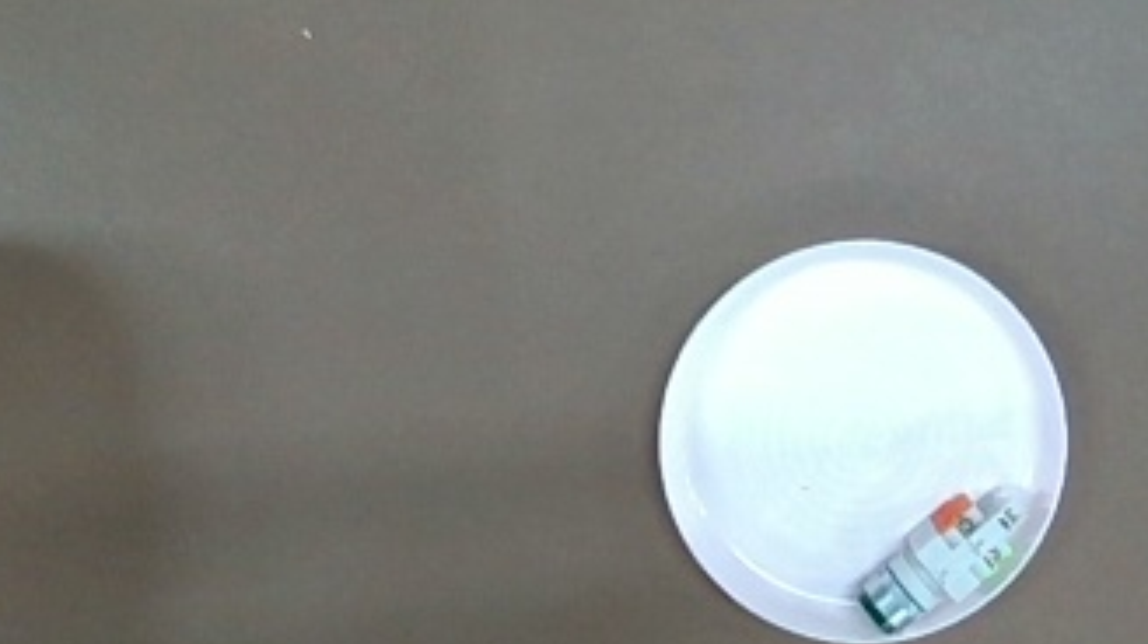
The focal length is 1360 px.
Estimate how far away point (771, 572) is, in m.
0.632
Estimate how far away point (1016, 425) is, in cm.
62.4
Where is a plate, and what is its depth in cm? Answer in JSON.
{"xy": [862, 383], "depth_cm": 62.6}
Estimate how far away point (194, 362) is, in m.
0.637
